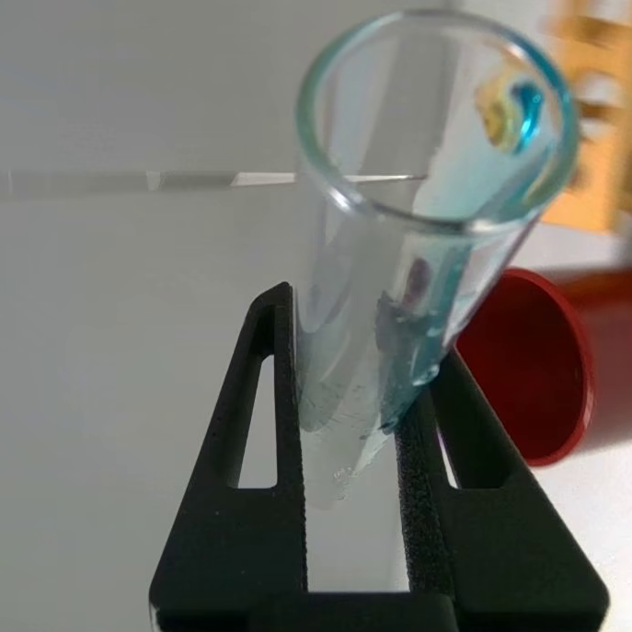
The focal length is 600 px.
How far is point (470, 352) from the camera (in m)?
0.283
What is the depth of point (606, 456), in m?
0.317
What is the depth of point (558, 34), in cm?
20.4
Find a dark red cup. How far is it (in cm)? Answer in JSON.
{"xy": [597, 348], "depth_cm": 21.3}
